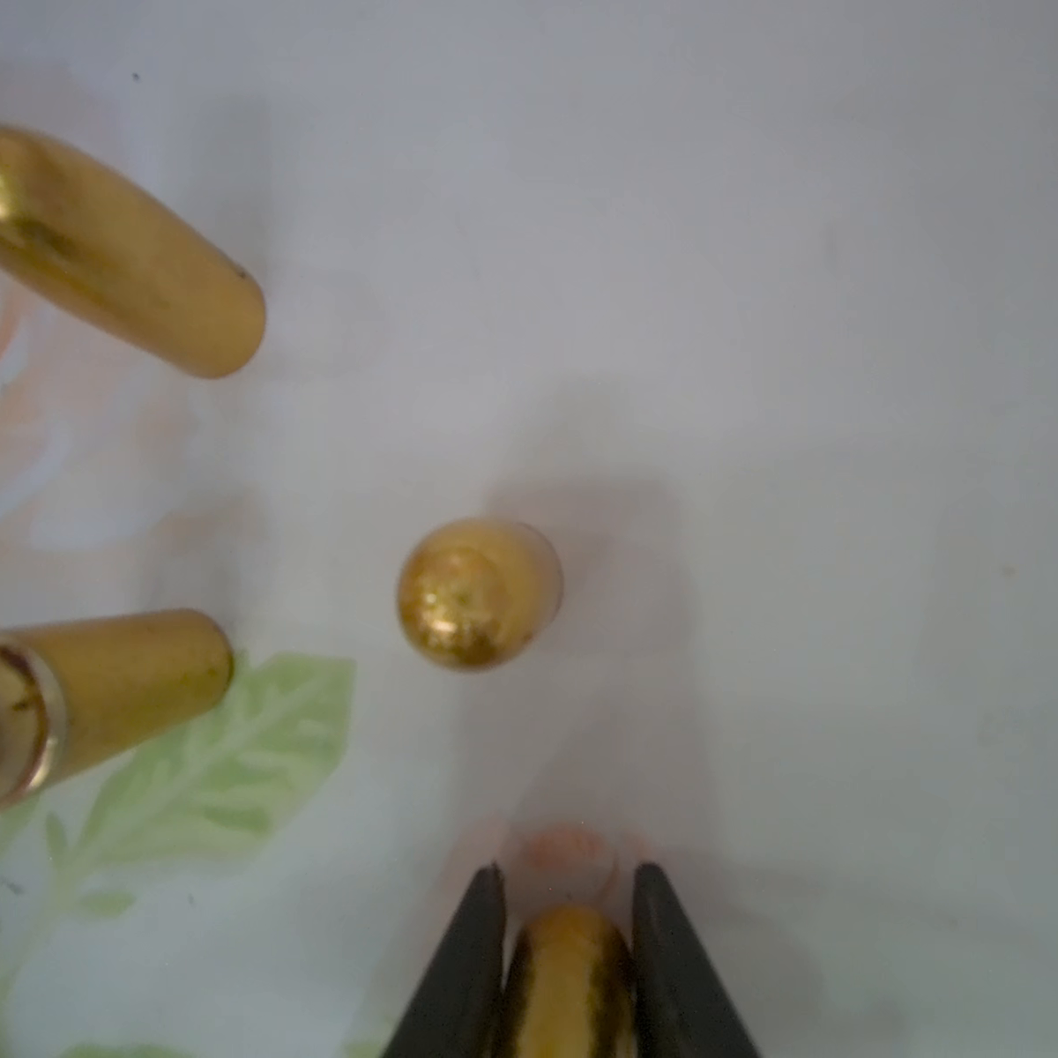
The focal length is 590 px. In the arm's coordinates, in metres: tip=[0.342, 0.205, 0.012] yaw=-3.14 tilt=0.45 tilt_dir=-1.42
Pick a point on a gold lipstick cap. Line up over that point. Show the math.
Gold lipstick cap: pixel (570, 979)
Going straight down, the gripper lands at: (570, 890)
Error right in the picture ≈ 0.002 m
Error up in the picture ≈ -0.001 m
Picture right, in the arm's axes = (cos(yaw), sin(yaw)) = (cos(-3.14), sin(-3.14)) = (-1.000, -0.002)
Picture up, in the arm's axes = (-sin(yaw), cos(yaw)) = (0.002, -1.000)
Move = error right × picture right + error up × picture up = 0.002 × (-1.000, -0.002) + (-0.001) × (0.002, -1.000) = (-0.002, 0.001) m
Target = tip + move = (0.342, 0.205) + (-0.002, 0.001) = (0.340, 0.206) m
Distance to move = √((-0.002)² + 0.001²) = 0.002 m
Lined up before the move (within 0.02 m)? 0.002 < 0.02, so yes
